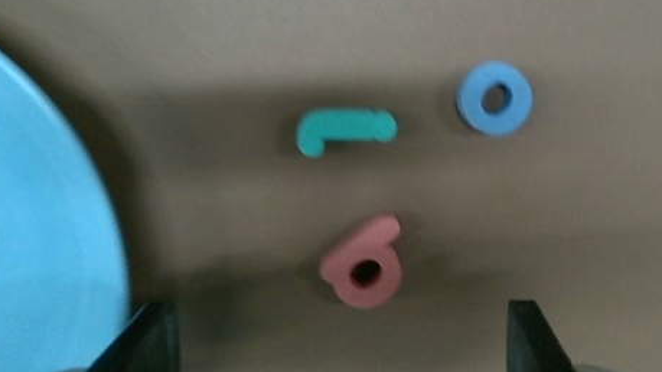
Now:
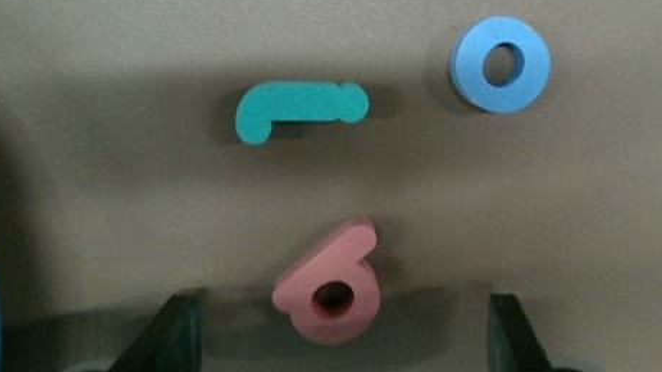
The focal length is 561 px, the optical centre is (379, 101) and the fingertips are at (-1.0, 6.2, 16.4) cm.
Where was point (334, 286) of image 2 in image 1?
[367, 263]
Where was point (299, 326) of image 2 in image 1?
[340, 293]
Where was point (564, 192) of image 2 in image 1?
[544, 195]
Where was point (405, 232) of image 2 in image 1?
[422, 222]
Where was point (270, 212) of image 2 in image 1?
[319, 206]
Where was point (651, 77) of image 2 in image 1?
[609, 108]
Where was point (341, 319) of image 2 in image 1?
[371, 289]
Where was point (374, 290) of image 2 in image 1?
[397, 267]
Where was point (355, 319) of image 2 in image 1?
[383, 289]
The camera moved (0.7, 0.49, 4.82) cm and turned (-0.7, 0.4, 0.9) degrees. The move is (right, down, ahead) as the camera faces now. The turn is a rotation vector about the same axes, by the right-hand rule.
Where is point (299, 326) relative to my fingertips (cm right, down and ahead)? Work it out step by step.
Match in image 1: (340, 293)
Lens distortion: small
With the camera's turn undone = (340, 293) rotated by (0.7, -0.4, -0.9) degrees = (339, 286)
Parallax in x = 339 - 299 = 40 px
Pixels from centre = 339 - 379 = -40 px
Depth = (focal length * move right - pixels from centre * move ahead) / parallax = (561 * 0.7 - (-40) * 4.82) / 40 = (392.7 - (-192.8)) / 40 = 585.5 / 40 = 14.6 cm
Right of the camera = (x - centre x) * depth / focal length = (299 - 379) * 14.6 / 561 = -2.1 cm
Down from the camera = (y - centre y) * depth / focal length = (326 - 101) * 14.6 / 561 = 5.9 cm
Offset = (right, down, depth) - fingertips = (-2.1, 5.9, 14.6) - (-1.0, 6.2, 16.4) = (-1.1, -0.3, -1.8) cm
If I closed now, would that point be between the fingertips? yes
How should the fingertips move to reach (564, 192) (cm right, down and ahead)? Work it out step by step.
Match in image 1: (544, 195)
Lens distortion: small
With the camera's turn undone = (544, 195) rotated by (0.7, -0.4, -0.9) degrees = (541, 185)
Parallax in x = 541 - 564 = -23 px
Pixels from centre = 541 - 379 = 162 px
Depth = (focal length * move right - pixels from centre * move ahead) / parallax = (561 * 0.7 - 162 * 4.82) / (-23) = (392.7 - 780.84) / (-23) = -388.14 / (-23) = 16.9 cm
Right of the camera = (x - centre x) * depth / focal length = (564 - 379) * 16.9 / 561 = 5.6 cm
Down from the camera = (y - centre y) * depth / focal length = (192 - 101) * 16.9 / 561 = 2.7 cm
Offset = (right, down, depth) - fingertips = (5.6, 2.7, 16.9) - (-1.0, 6.2, 16.4) = (6.6, -3.5, 0.5) cm
If I closed now, would that point be between the fingertips? no
